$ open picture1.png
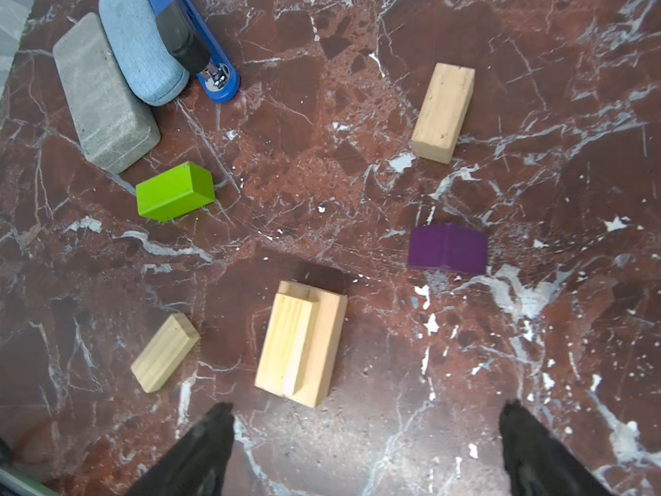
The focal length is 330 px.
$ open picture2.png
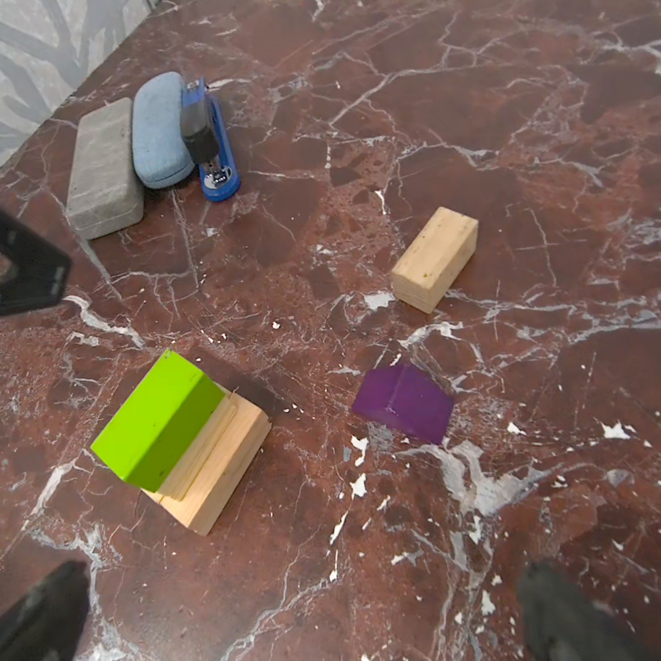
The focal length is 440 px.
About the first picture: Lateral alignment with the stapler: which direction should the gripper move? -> left
